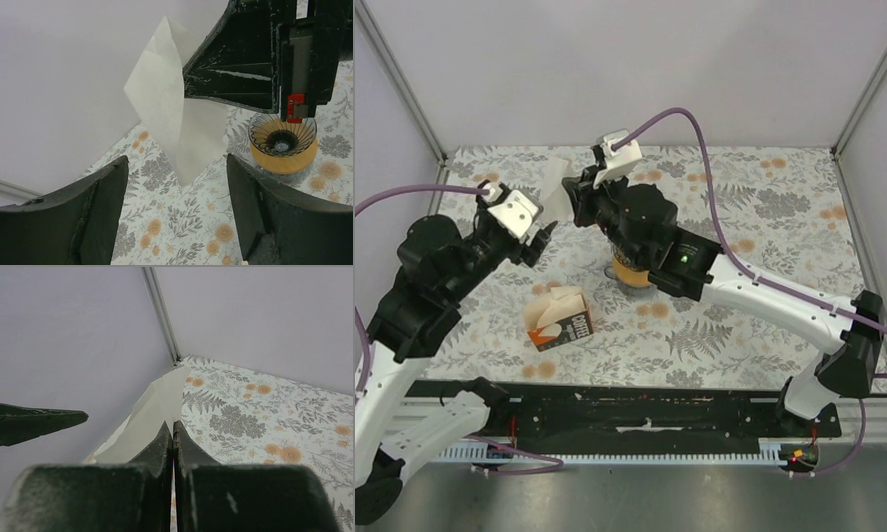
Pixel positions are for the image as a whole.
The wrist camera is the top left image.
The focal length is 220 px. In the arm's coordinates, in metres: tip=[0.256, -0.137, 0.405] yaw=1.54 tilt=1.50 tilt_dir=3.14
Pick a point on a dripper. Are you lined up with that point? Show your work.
Dripper: pixel (282, 134)
Where the gripper would land if it went straight down: (261, 245)
Offset right in the picture ~ 0.095 m
Offset up in the picture ~ 0.179 m
Picture right, in the arm's axes = (cos(yaw), sin(yaw)) = (cos(1.54), sin(1.54)) = (0.031, 1.000)
Picture up, in the arm's axes = (-sin(yaw), cos(yaw)) = (-1.000, 0.031)
Move = offset right * picture right + offset up * picture up = 0.095 * (0.031, 1.000) + 0.179 * (-1.000, 0.031) = (-0.176, 0.101) m
Target = tip + move = (0.256, -0.137) + (-0.176, 0.101) = (0.080, -0.036) m
Length of the move = sqrt((-0.176)**2 + 0.101**2) = 0.203 m
Lined up (within 0.02 m)? 0.203 >= 0.02, so no
